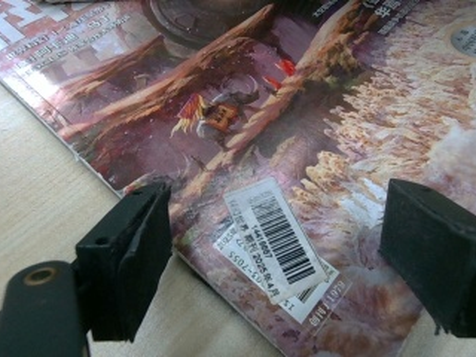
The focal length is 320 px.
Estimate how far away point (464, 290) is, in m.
0.062
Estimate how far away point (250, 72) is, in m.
0.144
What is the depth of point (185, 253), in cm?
10.2
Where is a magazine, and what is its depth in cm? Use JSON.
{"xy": [269, 104], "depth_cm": 13.4}
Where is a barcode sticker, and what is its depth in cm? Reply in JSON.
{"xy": [278, 249], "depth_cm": 10.2}
